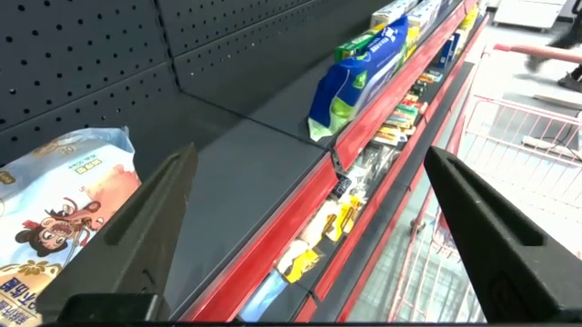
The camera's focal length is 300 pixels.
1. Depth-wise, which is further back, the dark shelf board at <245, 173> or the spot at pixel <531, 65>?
spot at pixel <531, 65>
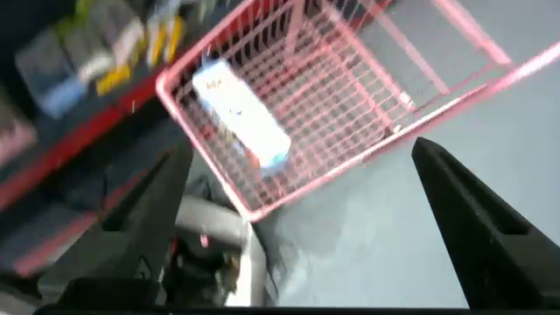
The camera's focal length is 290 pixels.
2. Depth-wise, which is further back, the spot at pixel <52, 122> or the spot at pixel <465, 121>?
spot at pixel <465, 121>
